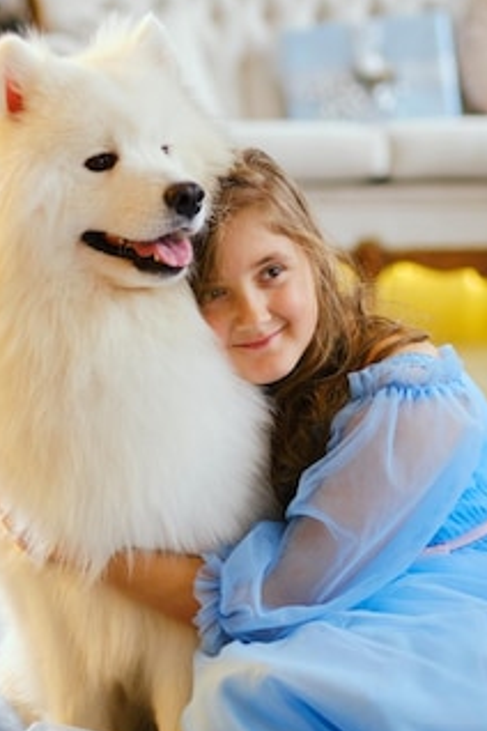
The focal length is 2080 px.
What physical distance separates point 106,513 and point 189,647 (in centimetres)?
19

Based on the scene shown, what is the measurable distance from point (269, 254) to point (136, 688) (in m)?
0.49

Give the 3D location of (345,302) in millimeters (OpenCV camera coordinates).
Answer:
(110, -68, 2250)

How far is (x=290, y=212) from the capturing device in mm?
2152

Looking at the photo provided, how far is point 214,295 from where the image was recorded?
2127mm

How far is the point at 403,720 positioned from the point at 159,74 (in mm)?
684

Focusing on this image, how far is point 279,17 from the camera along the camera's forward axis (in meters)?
6.21

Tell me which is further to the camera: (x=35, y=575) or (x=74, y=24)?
(x=74, y=24)

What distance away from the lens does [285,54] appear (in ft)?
19.7

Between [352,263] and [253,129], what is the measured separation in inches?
127

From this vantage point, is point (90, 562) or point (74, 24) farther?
point (74, 24)

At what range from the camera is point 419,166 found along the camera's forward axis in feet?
18.2

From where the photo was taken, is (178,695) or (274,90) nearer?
(178,695)

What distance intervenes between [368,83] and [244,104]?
1.31 feet

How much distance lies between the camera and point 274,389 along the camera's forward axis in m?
2.22

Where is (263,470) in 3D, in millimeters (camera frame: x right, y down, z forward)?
(20, 108, 2154)

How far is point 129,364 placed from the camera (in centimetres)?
202

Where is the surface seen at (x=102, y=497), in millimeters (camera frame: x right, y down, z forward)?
(-140, 131, 2056)

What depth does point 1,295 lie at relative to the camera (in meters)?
2.01

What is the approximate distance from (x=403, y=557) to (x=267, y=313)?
282 millimetres

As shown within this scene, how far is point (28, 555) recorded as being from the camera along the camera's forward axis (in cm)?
215
